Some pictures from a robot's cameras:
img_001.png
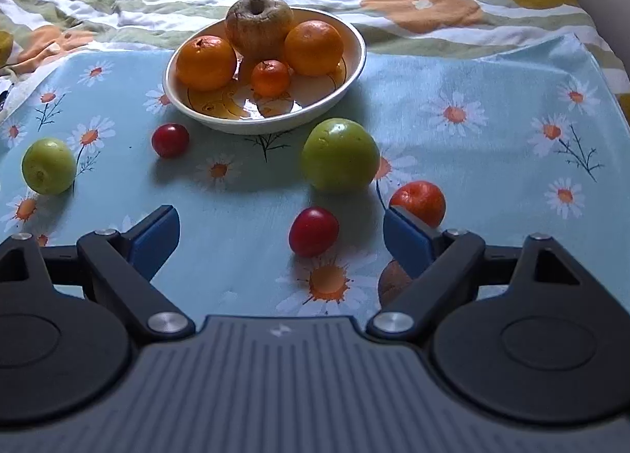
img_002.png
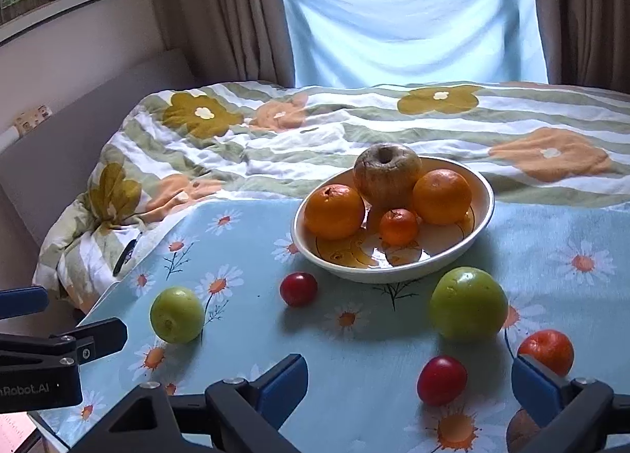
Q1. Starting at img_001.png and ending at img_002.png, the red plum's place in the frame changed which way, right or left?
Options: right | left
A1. right

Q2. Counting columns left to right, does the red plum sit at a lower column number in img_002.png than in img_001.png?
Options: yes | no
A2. no

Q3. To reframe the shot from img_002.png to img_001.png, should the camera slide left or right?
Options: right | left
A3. right

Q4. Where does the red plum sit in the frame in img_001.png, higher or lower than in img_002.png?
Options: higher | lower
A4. higher

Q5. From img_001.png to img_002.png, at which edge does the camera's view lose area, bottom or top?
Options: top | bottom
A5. bottom

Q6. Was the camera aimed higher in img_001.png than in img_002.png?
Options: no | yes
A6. no

